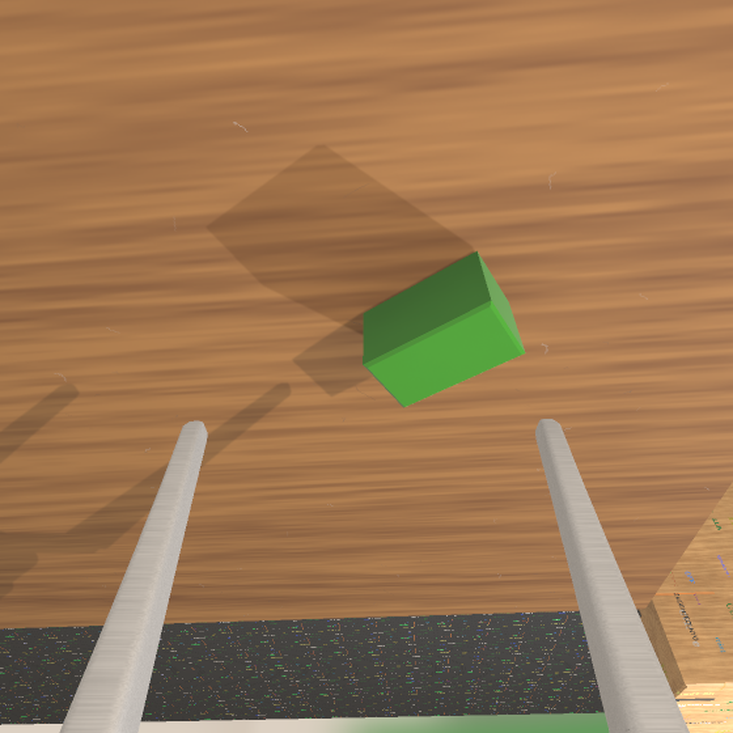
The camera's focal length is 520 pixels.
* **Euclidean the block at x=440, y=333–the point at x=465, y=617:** 2823 millimetres
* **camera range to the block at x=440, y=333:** 194 millimetres
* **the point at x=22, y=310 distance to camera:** 232 millimetres
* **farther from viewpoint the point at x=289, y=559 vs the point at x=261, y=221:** the point at x=289, y=559
